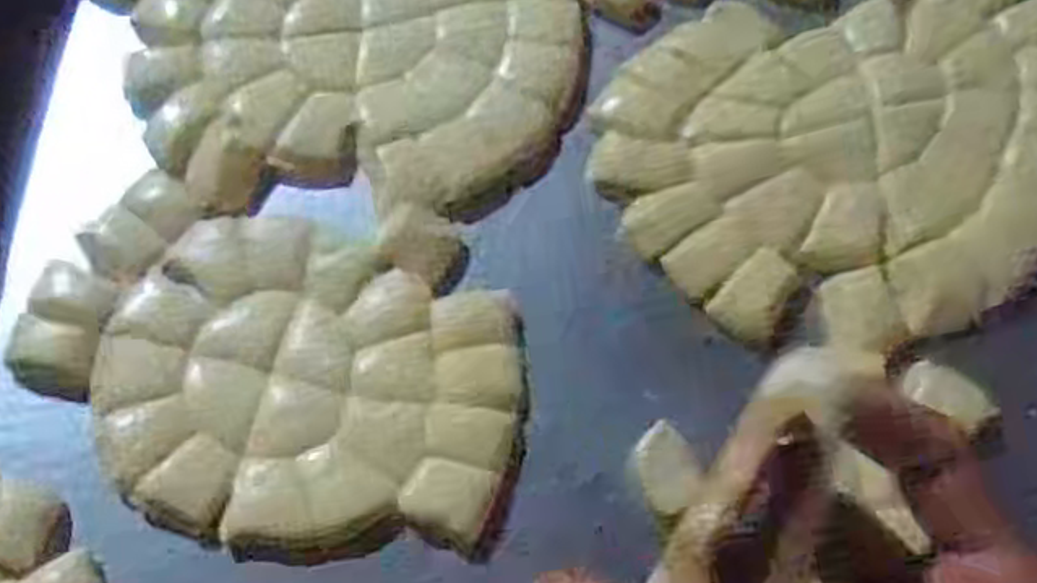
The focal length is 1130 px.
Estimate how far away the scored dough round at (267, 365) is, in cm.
56.2
